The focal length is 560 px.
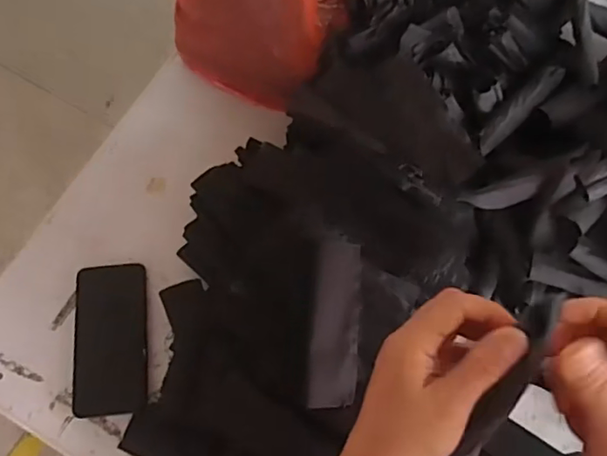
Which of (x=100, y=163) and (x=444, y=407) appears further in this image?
(x=100, y=163)

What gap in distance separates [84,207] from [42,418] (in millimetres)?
246

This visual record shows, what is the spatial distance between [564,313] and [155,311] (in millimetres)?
451

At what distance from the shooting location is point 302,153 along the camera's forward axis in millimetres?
578

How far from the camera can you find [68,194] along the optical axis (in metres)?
0.69

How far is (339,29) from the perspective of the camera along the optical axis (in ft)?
2.16

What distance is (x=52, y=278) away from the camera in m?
0.67

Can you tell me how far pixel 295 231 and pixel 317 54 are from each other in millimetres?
214

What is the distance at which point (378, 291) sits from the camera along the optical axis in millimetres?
541

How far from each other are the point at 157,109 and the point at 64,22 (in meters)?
2.01

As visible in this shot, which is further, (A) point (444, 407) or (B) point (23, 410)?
(B) point (23, 410)

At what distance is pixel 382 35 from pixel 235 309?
343mm

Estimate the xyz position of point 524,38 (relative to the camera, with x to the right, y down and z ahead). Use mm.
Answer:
(256, -219, 651)

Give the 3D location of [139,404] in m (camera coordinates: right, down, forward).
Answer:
(-0.180, 0.194, 0.616)

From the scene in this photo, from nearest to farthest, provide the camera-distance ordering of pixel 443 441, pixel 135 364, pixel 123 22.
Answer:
pixel 443 441
pixel 135 364
pixel 123 22

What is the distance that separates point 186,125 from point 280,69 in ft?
0.46

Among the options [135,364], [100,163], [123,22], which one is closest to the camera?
[135,364]

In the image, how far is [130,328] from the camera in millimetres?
636

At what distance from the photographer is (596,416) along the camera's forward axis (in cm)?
29.3

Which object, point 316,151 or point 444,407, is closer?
point 444,407

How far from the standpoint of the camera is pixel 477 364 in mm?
325

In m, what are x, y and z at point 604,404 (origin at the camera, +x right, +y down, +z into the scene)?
(0.156, 0.091, 0.291)

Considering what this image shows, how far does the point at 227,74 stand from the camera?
714mm
